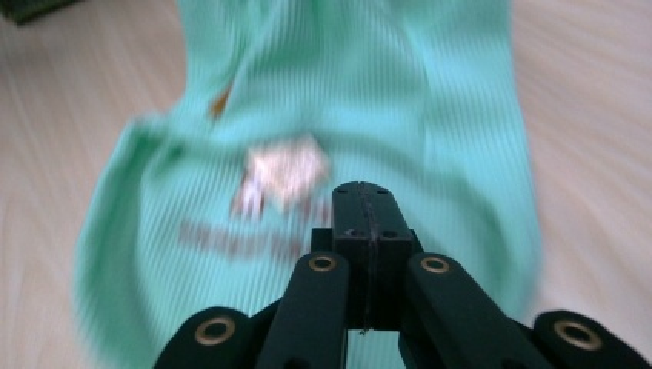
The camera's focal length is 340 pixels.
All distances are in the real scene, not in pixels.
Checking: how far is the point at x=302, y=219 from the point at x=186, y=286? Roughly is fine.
Looks like 5cm.
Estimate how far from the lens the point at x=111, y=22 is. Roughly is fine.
Estimated at 23cm.
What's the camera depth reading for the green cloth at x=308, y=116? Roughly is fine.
16cm from the camera.
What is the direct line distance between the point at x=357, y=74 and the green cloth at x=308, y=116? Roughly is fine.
~3cm
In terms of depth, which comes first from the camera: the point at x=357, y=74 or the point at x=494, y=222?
That's the point at x=494, y=222.
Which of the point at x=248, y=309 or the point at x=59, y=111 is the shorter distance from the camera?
Pretty sure it's the point at x=248, y=309.
